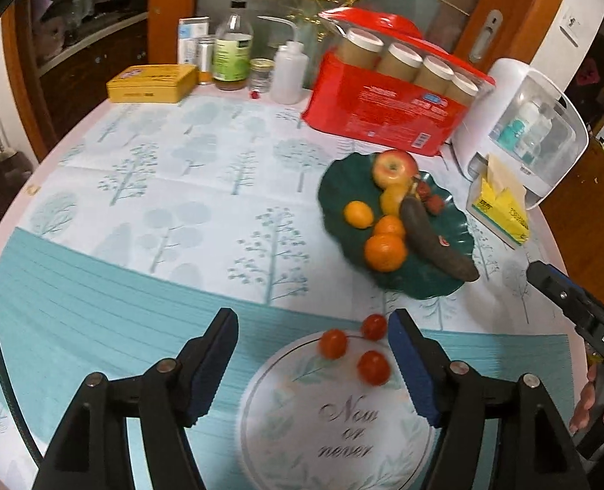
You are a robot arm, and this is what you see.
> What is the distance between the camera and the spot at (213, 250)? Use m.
about 0.281 m
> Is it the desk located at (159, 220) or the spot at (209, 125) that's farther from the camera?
the spot at (209, 125)
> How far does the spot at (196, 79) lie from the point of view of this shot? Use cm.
about 46.7 cm
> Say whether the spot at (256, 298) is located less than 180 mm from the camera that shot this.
no
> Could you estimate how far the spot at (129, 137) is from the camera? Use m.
about 0.353 m
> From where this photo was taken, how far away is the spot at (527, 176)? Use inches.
about 15.3 in
